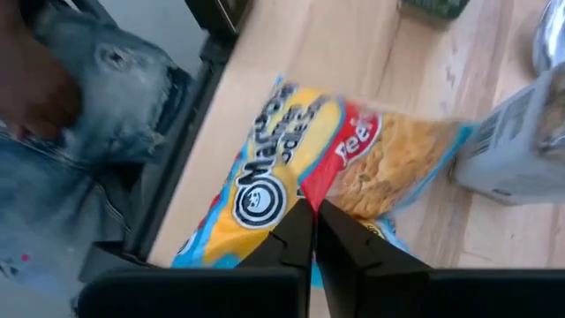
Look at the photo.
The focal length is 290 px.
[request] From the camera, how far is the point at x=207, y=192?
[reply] From the lens, the point at x=207, y=192 is about 20.0cm away.
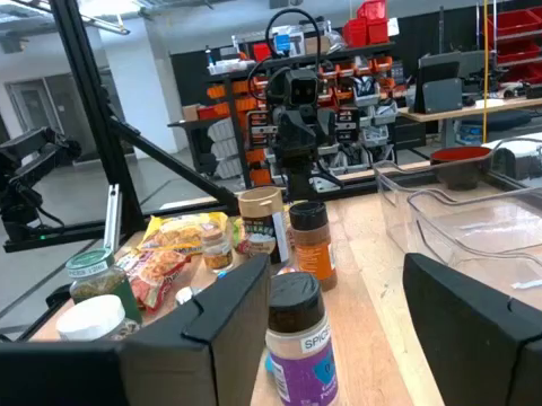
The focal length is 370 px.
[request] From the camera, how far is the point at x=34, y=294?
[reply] From the lens, the point at x=34, y=294 is about 272.2cm away.
